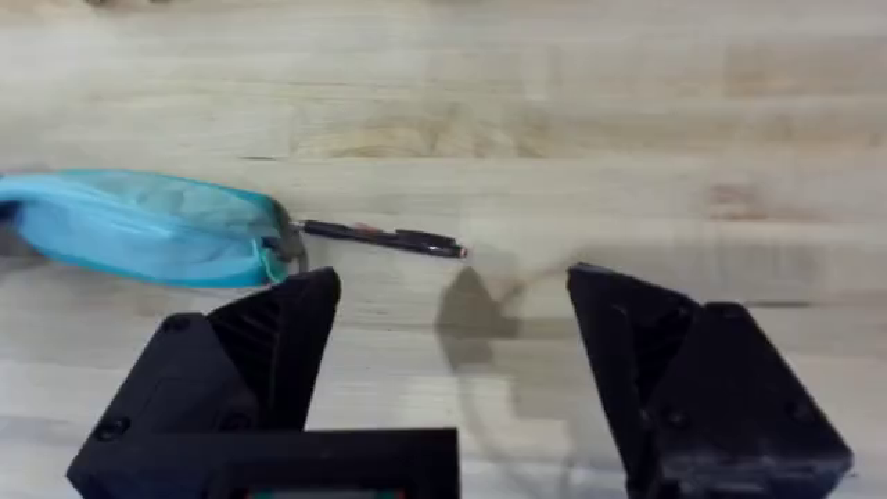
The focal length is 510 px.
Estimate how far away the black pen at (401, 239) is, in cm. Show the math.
True size ~ 14.1 cm
Edge pixels: (296, 221), (466, 250)
Apparent size = sqrt((466 - 296)**2 + (250 - 221)**2) = 172 px
Depth = focal length * true size / apparent size = 510 * 14.1 / 172 = 41.8 cm
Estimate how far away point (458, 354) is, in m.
0.378
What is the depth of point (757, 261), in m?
0.350
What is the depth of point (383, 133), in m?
0.406
